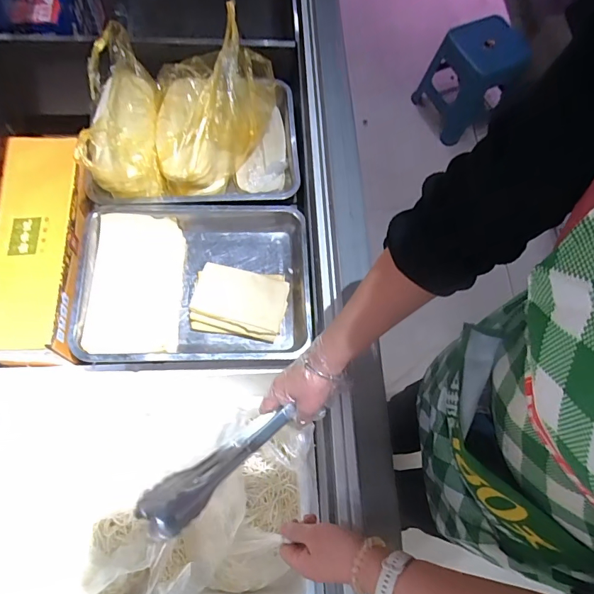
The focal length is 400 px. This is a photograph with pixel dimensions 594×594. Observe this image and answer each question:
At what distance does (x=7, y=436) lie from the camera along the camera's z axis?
2.013 ft

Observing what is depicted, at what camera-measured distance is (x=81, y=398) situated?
668mm

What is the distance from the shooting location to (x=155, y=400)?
72.4cm

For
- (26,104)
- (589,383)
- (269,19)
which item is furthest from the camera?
(269,19)

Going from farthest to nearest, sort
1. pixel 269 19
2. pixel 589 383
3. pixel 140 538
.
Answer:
1. pixel 269 19
2. pixel 140 538
3. pixel 589 383

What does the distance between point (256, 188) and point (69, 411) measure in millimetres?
526

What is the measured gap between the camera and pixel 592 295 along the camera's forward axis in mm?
203

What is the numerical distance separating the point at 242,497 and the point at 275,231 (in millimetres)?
477

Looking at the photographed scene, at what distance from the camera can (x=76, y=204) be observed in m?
0.734

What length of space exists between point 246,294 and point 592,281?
1.812ft

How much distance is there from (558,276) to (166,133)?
0.737m

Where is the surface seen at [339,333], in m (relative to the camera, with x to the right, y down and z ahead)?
(0.049, 0.048, 0.486)

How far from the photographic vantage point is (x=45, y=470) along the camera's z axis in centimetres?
62.5

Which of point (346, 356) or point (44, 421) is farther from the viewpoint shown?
point (44, 421)

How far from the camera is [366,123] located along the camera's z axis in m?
1.728

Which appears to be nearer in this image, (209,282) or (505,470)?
(505,470)

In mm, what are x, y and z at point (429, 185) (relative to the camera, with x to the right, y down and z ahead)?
(126, -102, 421)

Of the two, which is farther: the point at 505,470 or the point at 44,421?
the point at 44,421

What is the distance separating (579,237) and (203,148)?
0.674 m

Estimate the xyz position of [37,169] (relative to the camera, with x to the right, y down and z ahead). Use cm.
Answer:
(-45.9, -21.4, 74.3)

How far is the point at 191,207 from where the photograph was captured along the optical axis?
2.516 ft

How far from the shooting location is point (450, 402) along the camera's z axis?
520mm

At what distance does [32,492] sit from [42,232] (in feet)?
1.420
